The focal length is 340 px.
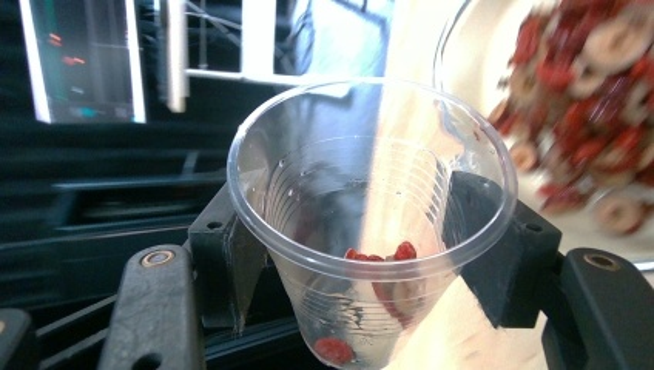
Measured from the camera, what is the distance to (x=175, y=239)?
1.28 meters

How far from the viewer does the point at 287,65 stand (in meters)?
2.06

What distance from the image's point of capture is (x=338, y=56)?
5.403ft

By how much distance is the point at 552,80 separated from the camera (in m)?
0.12

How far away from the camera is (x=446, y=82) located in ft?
0.61

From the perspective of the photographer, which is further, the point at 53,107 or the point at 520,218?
the point at 53,107

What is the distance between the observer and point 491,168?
0.277 feet

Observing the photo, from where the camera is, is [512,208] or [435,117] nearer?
[512,208]

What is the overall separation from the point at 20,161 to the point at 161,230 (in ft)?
3.07

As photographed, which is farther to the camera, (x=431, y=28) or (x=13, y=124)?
(x=13, y=124)

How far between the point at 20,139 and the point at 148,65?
712 millimetres

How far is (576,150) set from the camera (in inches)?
5.30

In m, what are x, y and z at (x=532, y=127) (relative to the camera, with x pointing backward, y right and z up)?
(-0.160, 0.099, 0.028)

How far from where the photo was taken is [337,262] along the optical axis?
64 millimetres

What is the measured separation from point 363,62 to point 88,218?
1458 millimetres

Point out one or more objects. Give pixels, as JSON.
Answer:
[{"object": "clear glass bowl", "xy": [454, 47]}]

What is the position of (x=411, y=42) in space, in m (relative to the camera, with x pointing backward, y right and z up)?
(-0.376, 0.095, 0.161)

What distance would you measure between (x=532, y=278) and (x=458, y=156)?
3.8cm
